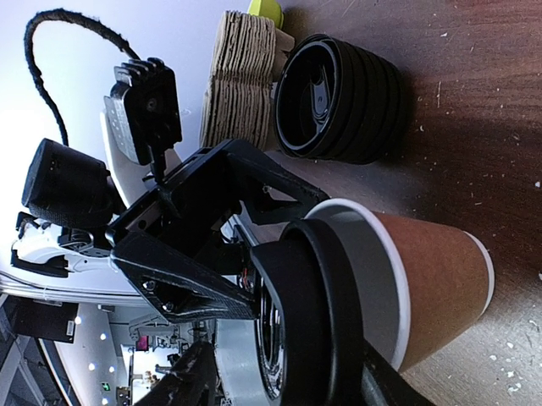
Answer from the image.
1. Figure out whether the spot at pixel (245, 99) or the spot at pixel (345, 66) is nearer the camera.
The spot at pixel (345, 66).
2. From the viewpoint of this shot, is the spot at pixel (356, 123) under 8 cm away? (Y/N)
N.
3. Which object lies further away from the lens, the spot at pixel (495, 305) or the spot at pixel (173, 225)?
The spot at pixel (173, 225).
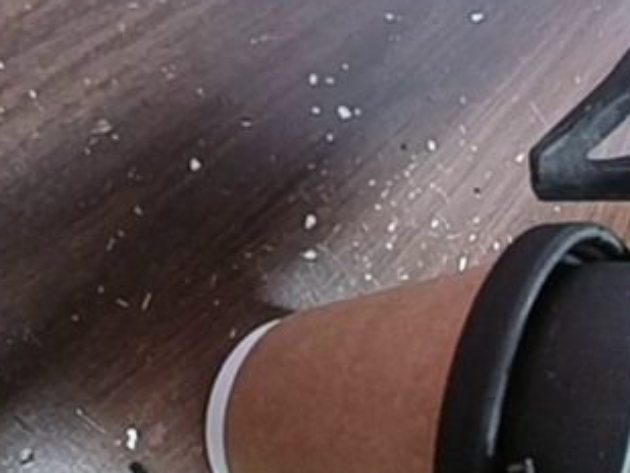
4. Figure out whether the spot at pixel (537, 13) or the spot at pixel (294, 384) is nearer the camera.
The spot at pixel (294, 384).
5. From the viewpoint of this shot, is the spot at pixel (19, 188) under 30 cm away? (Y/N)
Y.
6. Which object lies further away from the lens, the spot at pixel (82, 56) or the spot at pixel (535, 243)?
The spot at pixel (82, 56).
